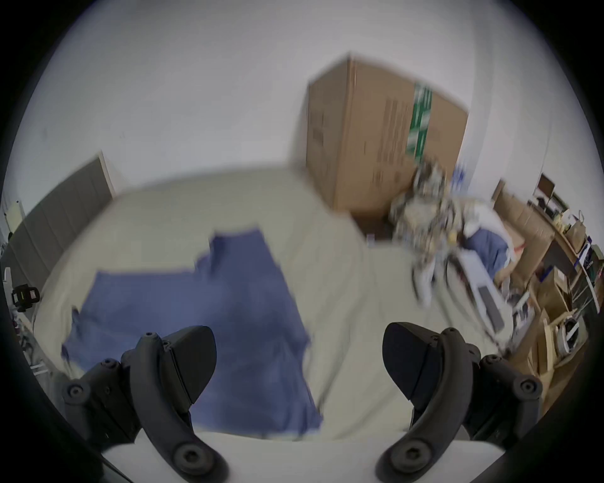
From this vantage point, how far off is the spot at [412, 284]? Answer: Looks like 399 millimeters.
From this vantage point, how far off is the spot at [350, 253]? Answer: Looks like 478 millimeters.
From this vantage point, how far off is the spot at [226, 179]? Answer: Looks like 862 millimeters.
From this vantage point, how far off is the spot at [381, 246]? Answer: Looks like 505 millimeters.
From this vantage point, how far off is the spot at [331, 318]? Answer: Looks like 335 millimeters.
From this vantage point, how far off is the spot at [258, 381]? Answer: Looks like 234 millimeters.
